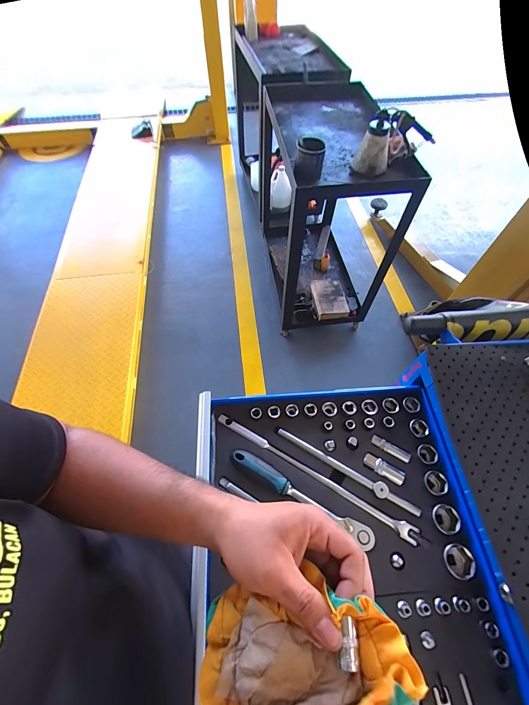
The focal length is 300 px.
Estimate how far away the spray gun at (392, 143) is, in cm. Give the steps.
Edges: (351, 172), (424, 127)
Real span: about 31.7 cm
Apparent span = sqrt((424 - 351)^2 + (172 - 127)^2) = 86 px
Depth = focal length * real span / apparent span = 300 * 31.7 / 86 = 110.6 cm
